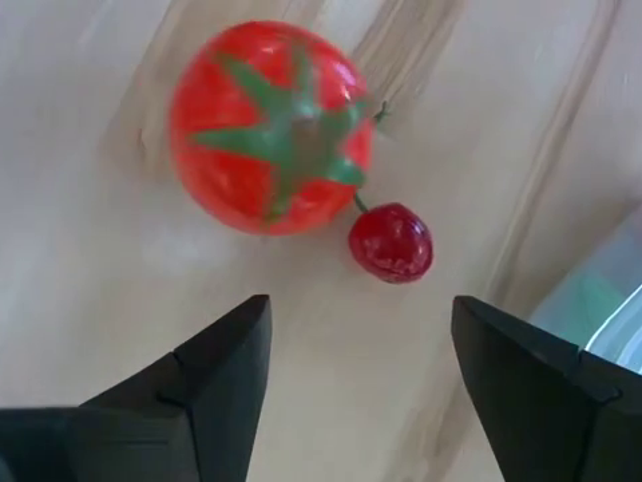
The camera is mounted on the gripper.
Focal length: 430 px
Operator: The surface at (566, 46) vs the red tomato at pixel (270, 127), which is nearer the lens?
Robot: the red tomato at pixel (270, 127)
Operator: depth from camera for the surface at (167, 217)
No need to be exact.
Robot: around 143mm
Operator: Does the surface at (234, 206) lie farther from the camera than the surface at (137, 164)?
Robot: no
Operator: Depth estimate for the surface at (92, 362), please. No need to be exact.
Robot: around 140mm
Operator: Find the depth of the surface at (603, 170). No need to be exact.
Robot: around 165mm
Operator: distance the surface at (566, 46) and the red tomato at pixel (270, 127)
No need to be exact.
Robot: around 131mm
